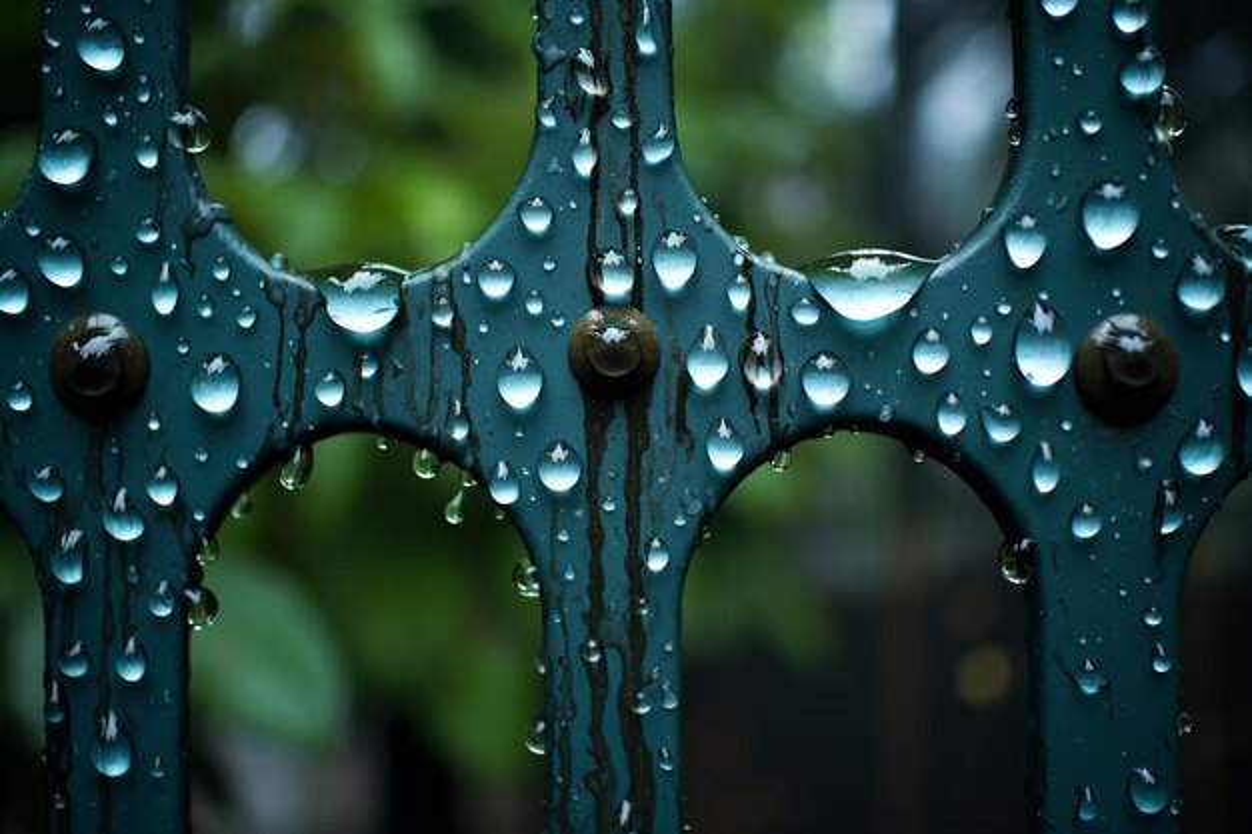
The dark metal bolt at (1127,369) is approximately 0.011 m in width.
At its longest, the small water bead at (869,283) measures roughly 0.012 m.
The dark metal bolt at (1127,369) appears at a camera distance of 0.156 m.
